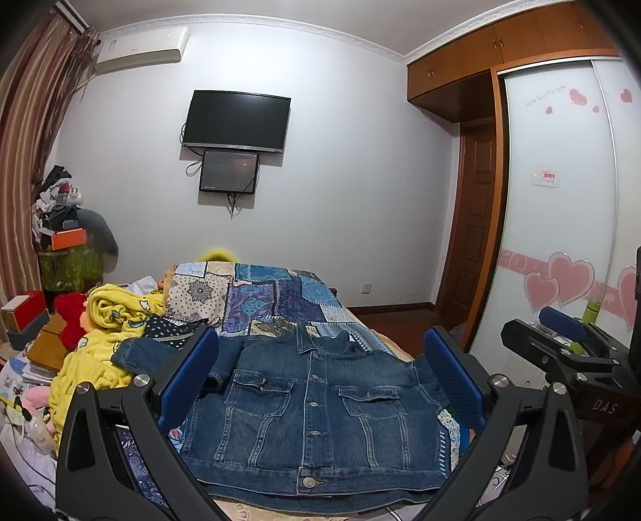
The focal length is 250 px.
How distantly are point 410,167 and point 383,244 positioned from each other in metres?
0.764

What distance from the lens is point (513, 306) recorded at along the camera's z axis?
3.342 ft

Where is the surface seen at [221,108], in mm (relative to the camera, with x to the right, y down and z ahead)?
(-694, -1036, 1379)

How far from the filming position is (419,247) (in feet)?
7.494

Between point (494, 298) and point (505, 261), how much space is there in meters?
0.223

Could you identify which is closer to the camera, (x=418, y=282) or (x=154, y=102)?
(x=154, y=102)

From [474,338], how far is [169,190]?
89.58 inches

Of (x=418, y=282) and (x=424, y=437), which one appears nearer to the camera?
(x=424, y=437)

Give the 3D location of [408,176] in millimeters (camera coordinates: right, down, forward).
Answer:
(788, -744, 2053)

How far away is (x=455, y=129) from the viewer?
81.20 inches

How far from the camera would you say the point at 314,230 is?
1.901 m

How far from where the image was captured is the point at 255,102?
1444mm

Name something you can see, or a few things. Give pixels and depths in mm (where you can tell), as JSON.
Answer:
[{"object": "blue denim jacket", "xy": [317, 413], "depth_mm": 376}, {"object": "yellow blanket", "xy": [108, 321]}, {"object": "patchwork bedcover", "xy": [277, 297], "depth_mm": 903}]

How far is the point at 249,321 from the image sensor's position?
777 millimetres

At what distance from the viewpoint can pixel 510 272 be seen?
1058 mm

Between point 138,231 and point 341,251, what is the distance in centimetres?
162.1

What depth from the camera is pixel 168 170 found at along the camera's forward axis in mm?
1427

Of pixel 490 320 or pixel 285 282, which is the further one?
pixel 490 320
